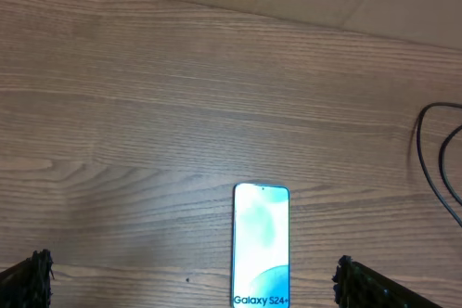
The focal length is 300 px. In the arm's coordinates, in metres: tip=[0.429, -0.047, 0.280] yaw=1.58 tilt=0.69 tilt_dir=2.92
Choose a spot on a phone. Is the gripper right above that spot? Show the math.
Phone: pixel (261, 291)
Where the gripper would land: (152, 243)
Gap right in the image ≈ 0.135 m
Gap up in the image ≈ -0.057 m
Image right, in the arm's axes = (cos(yaw), sin(yaw)) = (cos(1.58), sin(1.58)) = (-0.009, 1.000)
Image up, in the arm's axes = (-sin(yaw), cos(yaw)) = (-1.000, -0.009)
Move = gap right × image right + gap up × image up = 0.135 × (-0.009, 1.000) + (-0.057) × (-1.000, -0.009) = (0.056, 0.136) m
New position = tip + move = (0.429, -0.047) + (0.056, 0.136) = (0.485, 0.089) m
Distance to move = √(0.056² + 0.136²) = 0.147 m
Lined up (within 0.02 m)? 0.147 ≥ 0.02, so no
